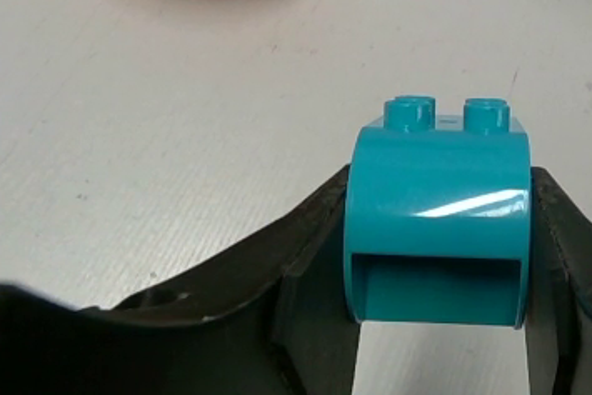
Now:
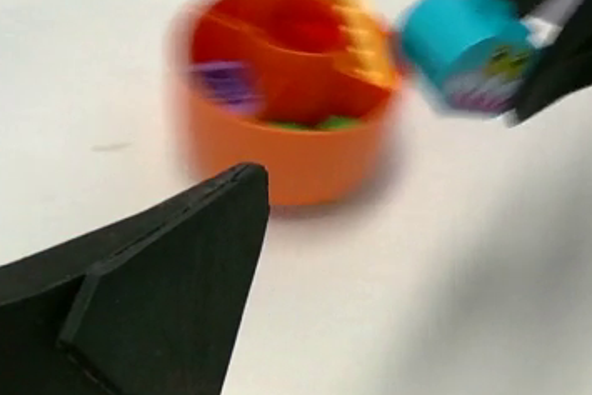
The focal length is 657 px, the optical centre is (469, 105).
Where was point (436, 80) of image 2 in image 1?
moved
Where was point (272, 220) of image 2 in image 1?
out of view
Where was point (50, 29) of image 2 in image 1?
out of view
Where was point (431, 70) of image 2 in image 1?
moved
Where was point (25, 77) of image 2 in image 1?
out of view
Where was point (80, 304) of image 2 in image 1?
on the gripper
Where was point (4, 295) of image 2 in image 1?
on the gripper
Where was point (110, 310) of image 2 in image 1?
on the gripper
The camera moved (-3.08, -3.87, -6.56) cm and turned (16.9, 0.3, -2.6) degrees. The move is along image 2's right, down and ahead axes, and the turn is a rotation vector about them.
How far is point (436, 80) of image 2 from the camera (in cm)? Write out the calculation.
Same point in image 1: it moved, so can't triangulate
Estimated depth ≈ 26.1 cm
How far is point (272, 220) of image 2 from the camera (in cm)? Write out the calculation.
Same point in image 1: out of view, so can't triangulate
Estimated depth ≈ 44.8 cm
